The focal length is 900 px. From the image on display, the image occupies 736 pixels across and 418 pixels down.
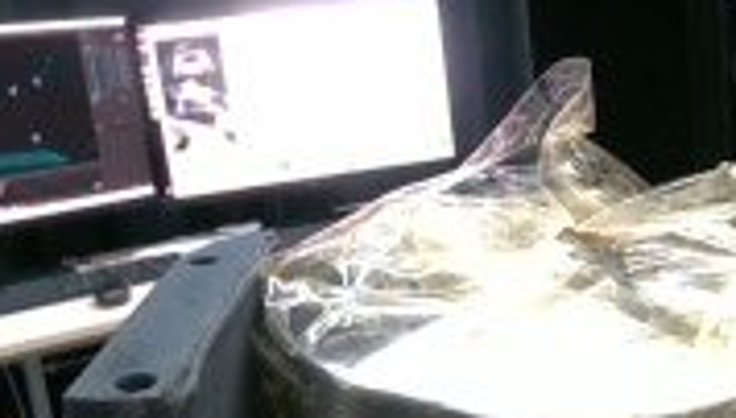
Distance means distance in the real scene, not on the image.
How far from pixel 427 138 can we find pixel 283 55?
0.358 m

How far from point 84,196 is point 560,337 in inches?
67.96

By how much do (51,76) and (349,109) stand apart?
1.900 feet

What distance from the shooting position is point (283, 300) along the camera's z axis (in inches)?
3.60

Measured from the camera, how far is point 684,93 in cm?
144.2

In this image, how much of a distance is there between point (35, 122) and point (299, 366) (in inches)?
67.01

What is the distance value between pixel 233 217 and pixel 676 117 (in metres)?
0.914

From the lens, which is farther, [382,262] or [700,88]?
[700,88]

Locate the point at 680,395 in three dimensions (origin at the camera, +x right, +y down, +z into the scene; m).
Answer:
(0.026, 0.015, 0.072)

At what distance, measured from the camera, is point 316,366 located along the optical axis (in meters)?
0.081

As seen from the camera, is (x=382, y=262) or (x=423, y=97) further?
(x=423, y=97)

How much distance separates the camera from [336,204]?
1.980 m

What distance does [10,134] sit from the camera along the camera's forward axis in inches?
65.23

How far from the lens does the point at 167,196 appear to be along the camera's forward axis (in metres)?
1.780

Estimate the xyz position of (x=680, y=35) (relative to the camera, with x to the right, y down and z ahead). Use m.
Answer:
(0.508, -0.282, 1.436)

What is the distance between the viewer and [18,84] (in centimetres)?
165.5

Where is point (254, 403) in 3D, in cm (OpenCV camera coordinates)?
(-1.1, 2.0, 9.2)

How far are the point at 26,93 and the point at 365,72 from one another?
65.7 centimetres

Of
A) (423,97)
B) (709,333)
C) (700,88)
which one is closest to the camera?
(709,333)

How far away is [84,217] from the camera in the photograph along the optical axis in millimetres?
1732

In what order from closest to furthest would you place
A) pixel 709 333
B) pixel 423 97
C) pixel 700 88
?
pixel 709 333, pixel 700 88, pixel 423 97

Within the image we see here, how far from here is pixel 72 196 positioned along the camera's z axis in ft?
5.609

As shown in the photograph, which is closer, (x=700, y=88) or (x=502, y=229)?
(x=502, y=229)
